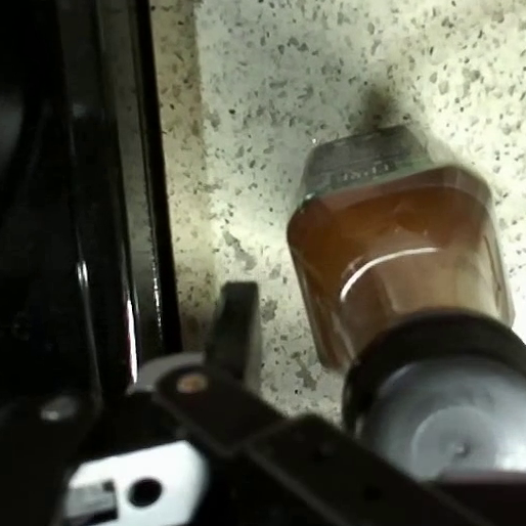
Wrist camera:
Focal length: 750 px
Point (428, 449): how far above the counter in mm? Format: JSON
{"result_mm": 203}
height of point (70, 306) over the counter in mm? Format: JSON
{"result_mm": 58}
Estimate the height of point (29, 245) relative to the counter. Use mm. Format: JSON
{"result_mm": 56}
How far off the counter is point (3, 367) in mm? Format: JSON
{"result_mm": 56}
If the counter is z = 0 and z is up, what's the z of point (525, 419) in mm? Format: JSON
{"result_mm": 202}
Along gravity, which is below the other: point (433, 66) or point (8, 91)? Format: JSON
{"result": "point (433, 66)"}
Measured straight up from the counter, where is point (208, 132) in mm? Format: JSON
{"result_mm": 0}
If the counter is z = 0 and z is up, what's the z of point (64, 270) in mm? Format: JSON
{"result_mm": 57}
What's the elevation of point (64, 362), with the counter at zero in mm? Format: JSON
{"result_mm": 58}
